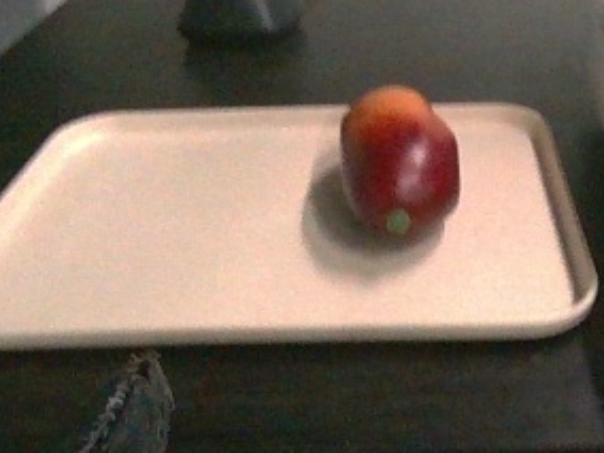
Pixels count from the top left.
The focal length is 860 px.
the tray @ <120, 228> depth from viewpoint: 0.468 m
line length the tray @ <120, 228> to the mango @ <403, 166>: 0.159 m
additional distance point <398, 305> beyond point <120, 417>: 0.293 m
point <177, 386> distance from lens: 0.362 m
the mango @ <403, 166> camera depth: 0.399 m
